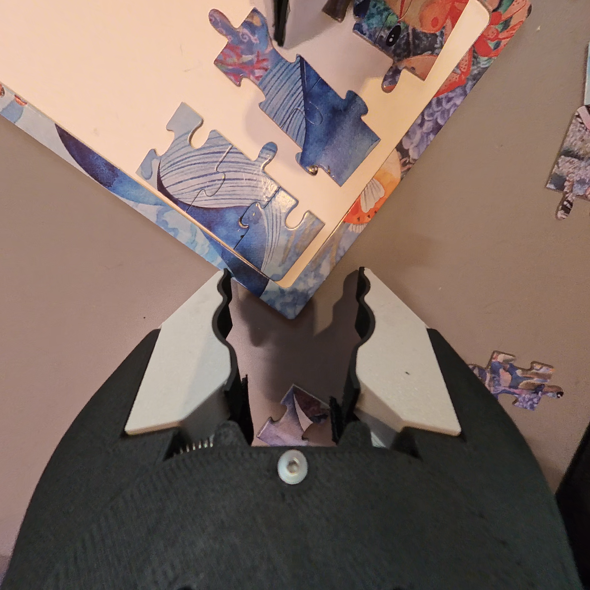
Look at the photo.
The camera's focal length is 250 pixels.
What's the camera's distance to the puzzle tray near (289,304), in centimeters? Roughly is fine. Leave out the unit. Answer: 16
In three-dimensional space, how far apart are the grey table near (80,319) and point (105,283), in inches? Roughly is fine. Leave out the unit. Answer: 1
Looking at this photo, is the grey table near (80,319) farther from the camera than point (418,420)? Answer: yes
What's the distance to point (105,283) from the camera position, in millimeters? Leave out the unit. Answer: 151
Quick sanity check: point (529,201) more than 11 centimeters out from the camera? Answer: yes
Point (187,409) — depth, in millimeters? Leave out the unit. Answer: 63
